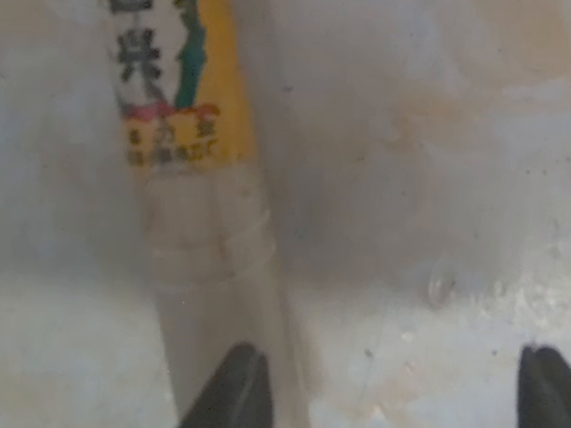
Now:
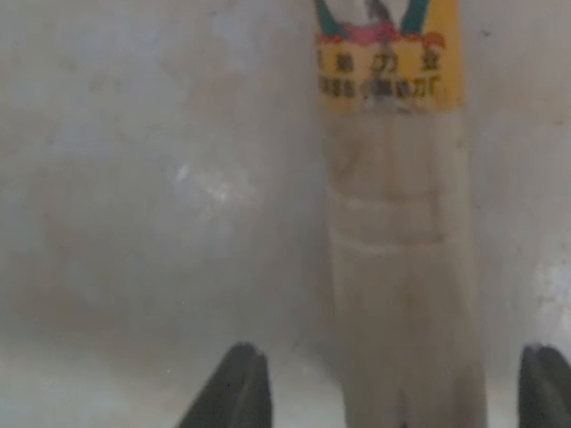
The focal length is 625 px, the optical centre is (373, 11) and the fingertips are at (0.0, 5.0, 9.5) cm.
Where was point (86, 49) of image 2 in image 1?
out of view
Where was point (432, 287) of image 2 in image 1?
[228, 317]
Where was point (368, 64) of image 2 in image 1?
[152, 137]
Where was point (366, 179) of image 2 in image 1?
[163, 231]
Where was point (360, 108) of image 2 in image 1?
[150, 173]
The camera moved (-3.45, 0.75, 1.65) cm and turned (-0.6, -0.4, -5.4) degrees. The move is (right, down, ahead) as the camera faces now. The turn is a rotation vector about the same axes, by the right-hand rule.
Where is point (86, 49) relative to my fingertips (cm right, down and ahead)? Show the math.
In image 1: out of view, so can't triangulate
Estimated depth ≈ 10.2 cm
Right of the camera = (x - centre x) × depth / focal length = (86 - 373) × 10.2 / 625 = -4.7 cm
Down from the camera = (y - centre y) × depth / focal length = (49 - 11) × 10.2 / 625 = 0.6 cm
Offset = (right, down, depth) - fingertips = (-4.7, 0.6, 10.2) - (0.0, 5.0, 9.5) = (-4.7, -4.4, 0.7) cm
Would the fingertips close on that exact spot? no
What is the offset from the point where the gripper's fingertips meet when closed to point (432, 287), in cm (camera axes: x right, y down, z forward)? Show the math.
In image 1: (228, 317)
Lens distortion: small
With the camera's turn undone = (228, 317) rotated by (0.6, 0.4, 5.4) degrees = (206, 294)
Parallax in x = 206 - 432 = -226 px
Pixels from centre = 206 - 373 = -167 px
Depth = (focal length × move right - pixels from centre × move ahead) / parallax = (625 × (-3.45) - (-167) × 1.65) / (-226) = (-2156.25 - (-275.55)) / (-226) = -1880.7 / (-226) = 8.3 cm
Right of the camera ≈ 0.8 cm
Down from the camera ≈ 3.4 cm
Offset = (right, down, depth) - fingertips = (0.8, 3.4, 8.3) - (0.0, 5.0, 9.5) = (0.8, -1.6, -1.2) cm
Would the fingertips close on that exact spot? no
